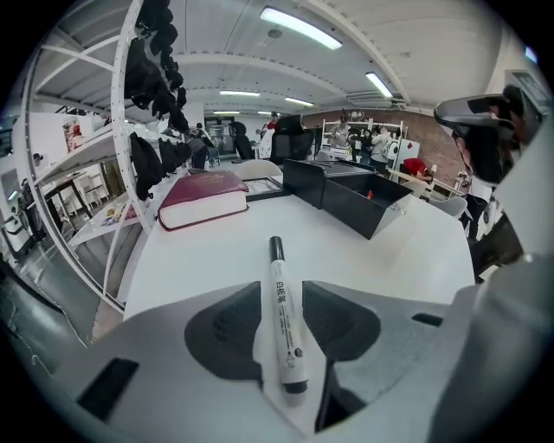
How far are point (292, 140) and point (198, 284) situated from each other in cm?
124.2

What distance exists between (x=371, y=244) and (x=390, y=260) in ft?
0.118

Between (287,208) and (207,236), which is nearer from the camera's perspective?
(207,236)

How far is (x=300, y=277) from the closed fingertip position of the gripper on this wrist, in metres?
0.024

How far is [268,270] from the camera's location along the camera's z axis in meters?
0.135

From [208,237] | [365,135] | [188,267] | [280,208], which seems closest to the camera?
[188,267]

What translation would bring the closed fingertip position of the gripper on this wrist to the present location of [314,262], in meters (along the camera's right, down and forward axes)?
(0.033, -0.002, 0.035)

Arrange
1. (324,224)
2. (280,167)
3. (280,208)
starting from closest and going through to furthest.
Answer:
(324,224)
(280,208)
(280,167)

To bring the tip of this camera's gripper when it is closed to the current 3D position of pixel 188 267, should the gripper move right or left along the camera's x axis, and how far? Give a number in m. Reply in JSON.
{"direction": "left", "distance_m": 0.114}

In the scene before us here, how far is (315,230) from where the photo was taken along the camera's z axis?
0.198m

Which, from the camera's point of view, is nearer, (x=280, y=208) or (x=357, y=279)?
(x=357, y=279)

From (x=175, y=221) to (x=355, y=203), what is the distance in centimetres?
28.8

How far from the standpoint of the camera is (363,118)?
3.156 metres

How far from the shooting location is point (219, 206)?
212mm

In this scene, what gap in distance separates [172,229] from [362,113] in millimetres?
5359

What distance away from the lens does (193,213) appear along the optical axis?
0.631 ft

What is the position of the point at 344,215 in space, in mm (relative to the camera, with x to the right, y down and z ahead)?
(111, -5, 210)

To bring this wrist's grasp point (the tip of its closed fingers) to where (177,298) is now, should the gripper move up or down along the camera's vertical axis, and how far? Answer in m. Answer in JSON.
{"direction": "down", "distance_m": 0.024}

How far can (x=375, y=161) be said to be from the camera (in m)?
2.694

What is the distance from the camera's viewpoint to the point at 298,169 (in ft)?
0.917

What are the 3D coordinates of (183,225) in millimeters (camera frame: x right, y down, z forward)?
(-162, 12, 193)

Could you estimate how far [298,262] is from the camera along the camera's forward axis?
14.5 centimetres

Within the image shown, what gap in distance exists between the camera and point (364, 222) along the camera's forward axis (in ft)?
0.579

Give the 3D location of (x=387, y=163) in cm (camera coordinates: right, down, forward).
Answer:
(301.6, -153.0, 288.3)

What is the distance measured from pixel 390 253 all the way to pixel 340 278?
3.94 inches

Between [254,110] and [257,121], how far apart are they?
45.5 cm
